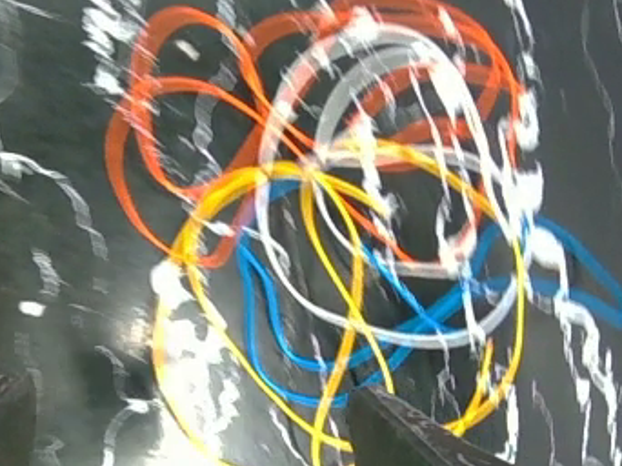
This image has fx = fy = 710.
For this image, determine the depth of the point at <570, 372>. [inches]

13.7 inches

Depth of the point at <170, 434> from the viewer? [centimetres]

27.9 centimetres

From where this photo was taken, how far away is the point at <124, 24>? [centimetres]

29.4 centimetres

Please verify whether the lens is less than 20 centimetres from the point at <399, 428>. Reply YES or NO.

YES

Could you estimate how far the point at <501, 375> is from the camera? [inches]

13.2 inches

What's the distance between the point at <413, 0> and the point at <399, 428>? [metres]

0.269 metres

